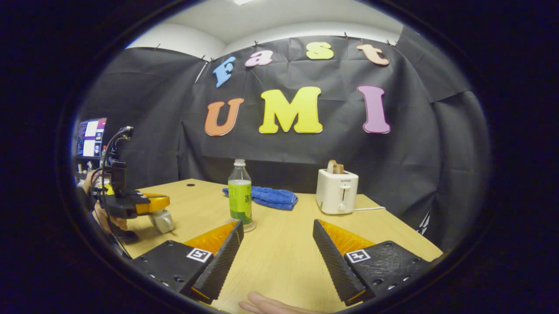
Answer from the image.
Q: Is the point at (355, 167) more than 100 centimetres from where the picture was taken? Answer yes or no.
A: no
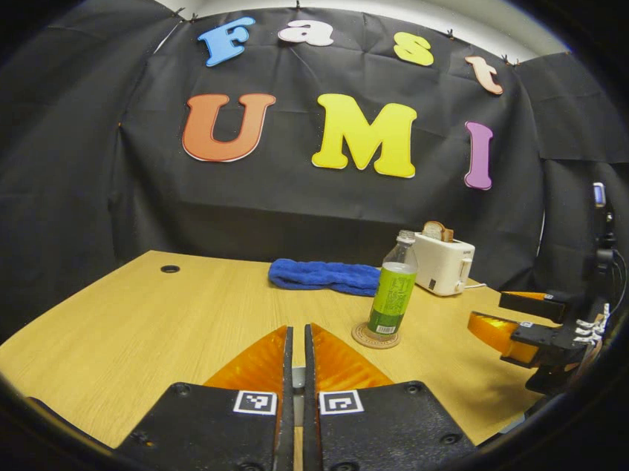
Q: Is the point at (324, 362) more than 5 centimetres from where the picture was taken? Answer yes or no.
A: yes
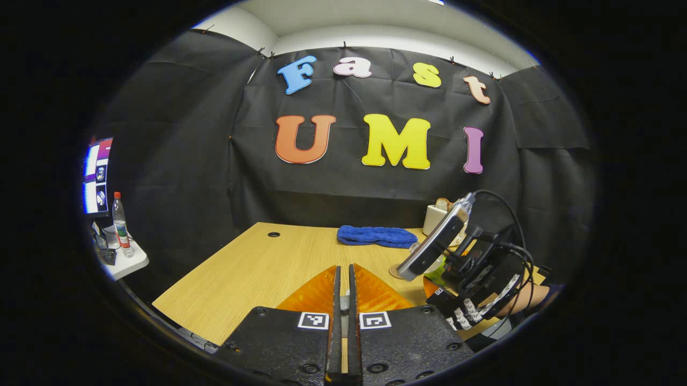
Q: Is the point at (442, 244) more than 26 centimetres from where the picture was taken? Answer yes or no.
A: no
